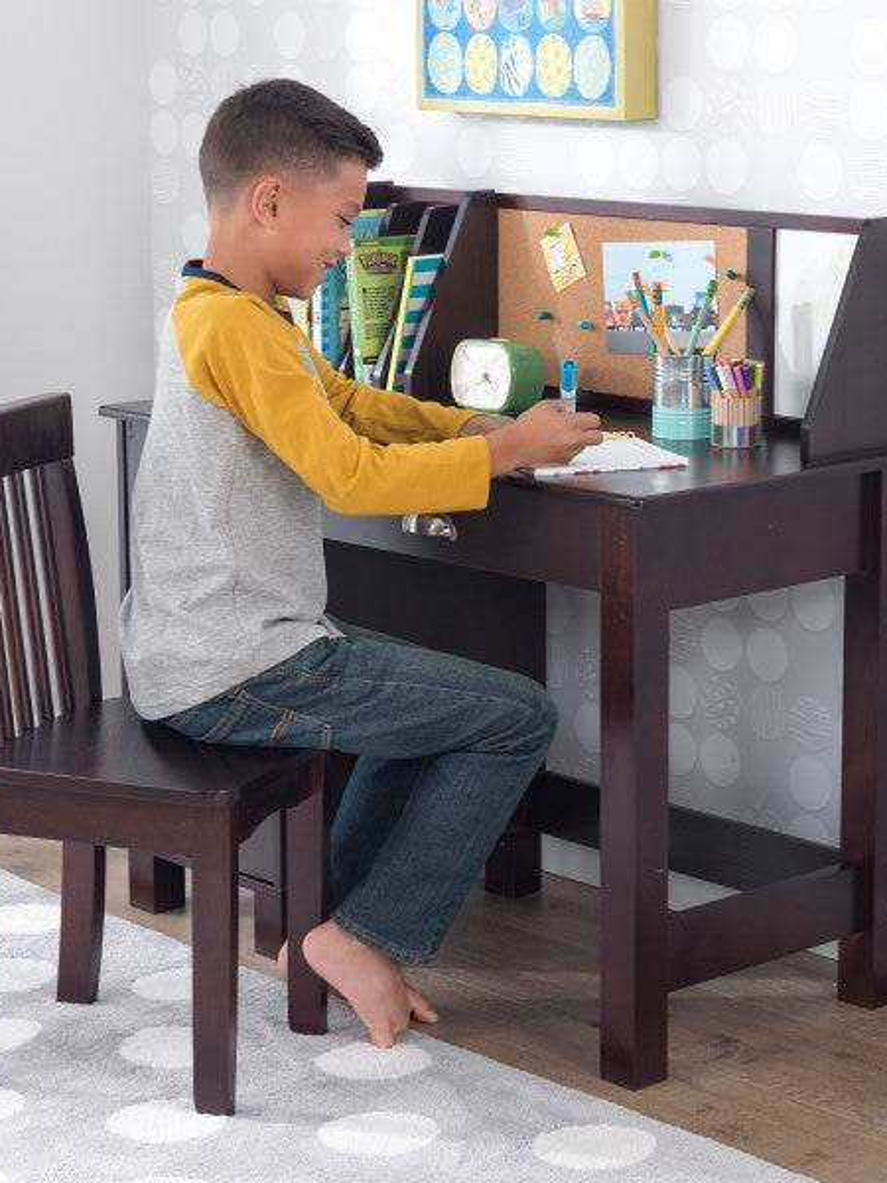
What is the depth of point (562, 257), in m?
4.038
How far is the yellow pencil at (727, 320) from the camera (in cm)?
368.8
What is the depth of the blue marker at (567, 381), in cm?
371.4
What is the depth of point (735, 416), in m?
3.610
